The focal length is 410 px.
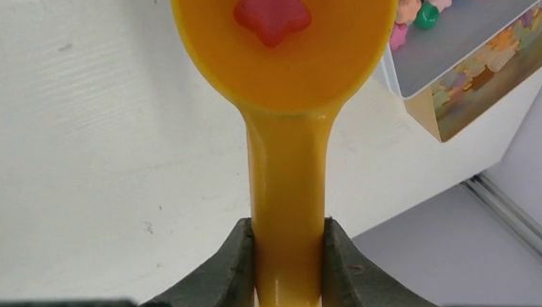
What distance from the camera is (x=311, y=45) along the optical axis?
0.11 meters

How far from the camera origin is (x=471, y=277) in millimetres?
589

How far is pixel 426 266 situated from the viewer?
60.6 cm

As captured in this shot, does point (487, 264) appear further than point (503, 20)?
Yes

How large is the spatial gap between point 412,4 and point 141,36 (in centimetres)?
19.7

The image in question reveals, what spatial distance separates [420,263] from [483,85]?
1.005 ft

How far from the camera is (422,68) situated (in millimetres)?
312

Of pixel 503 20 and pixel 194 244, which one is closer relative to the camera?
pixel 503 20

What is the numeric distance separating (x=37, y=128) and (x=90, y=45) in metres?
0.06

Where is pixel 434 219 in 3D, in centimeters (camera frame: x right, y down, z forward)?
(27.2, 11.0, 66.1)

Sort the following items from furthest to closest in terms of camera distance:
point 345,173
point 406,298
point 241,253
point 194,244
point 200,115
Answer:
point 345,173 > point 194,244 > point 200,115 > point 241,253 > point 406,298

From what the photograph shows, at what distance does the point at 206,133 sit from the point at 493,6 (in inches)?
9.59

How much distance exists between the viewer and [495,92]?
1.340 feet

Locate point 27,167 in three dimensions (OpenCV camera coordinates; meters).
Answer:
(-0.153, 0.009, 0.266)

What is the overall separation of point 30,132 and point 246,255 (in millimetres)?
205

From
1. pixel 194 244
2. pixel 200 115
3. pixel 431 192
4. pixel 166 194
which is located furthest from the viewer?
pixel 431 192

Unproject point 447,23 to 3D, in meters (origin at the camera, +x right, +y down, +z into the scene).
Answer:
(0.141, -0.104, 0.326)

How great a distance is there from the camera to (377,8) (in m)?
0.11

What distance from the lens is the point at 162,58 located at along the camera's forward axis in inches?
10.30

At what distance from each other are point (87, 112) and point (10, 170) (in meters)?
0.06

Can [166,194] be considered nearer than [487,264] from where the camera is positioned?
Yes

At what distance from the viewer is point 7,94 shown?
23.3cm

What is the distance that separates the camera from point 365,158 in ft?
1.47
